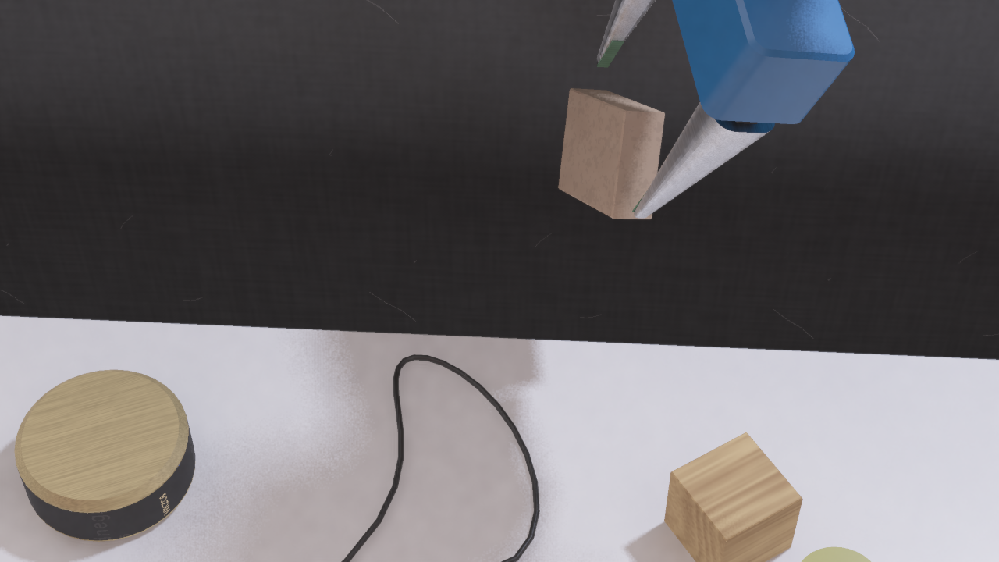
Give the depth of the box at pixel (609, 151) relative to the camera. [cm] Roughly is fine.
86 centimetres.
What's the camera's distance to the block at pixel (732, 505)? [cm] Roughly is fine.
83 centimetres.
Which is more close to camera, pixel (252, 227) or the can at pixel (105, 455)?
The can at pixel (105, 455).
How distant is the block at pixel (732, 505) from the box at pixel (609, 151)? [cm] Roughly is fine.
18 centimetres.
